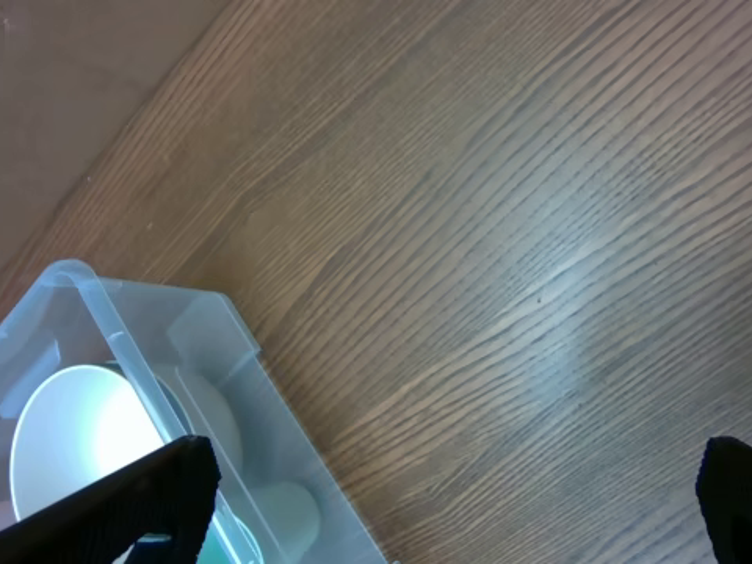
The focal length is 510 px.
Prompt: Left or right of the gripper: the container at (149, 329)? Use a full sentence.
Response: To reach the container at (149, 329), the hand has to go left.

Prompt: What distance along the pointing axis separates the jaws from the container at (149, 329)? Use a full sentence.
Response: To be level with the container at (149, 329), the gripper must still advance 23.5 cm.

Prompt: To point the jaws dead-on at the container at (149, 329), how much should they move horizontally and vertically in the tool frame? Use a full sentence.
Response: To line the gripper up with the container at (149, 329) in its own frame, it should move 21.2 cm left and 10.8 cm down.

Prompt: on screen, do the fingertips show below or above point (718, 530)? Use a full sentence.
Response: The fingertips appear above point (718, 530) in the frame.

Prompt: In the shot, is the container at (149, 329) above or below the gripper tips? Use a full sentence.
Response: The container at (149, 329) appears above the gripper tips in the shot.

